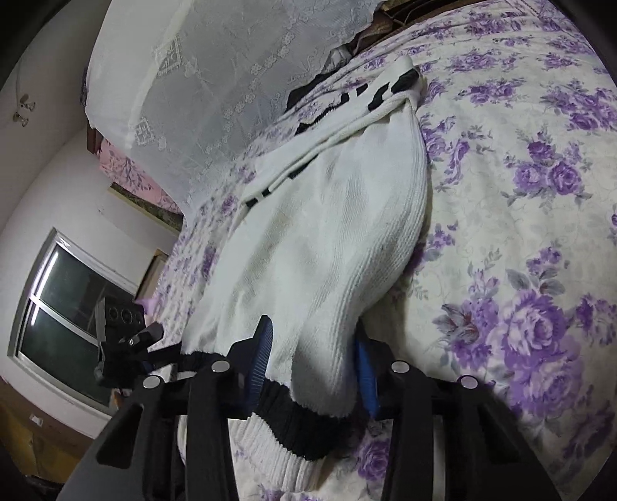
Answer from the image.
point <144, 177> distance from viewpoint:
138 centimetres
which nearer point <504, 232> vs point <392, 80>:
point <504, 232>
point <197, 158> vs point <253, 219> nearer:
point <253, 219>
distance camera to point <496, 284>:
8 centimetres
measured depth of point <154, 382>:
6 centimetres
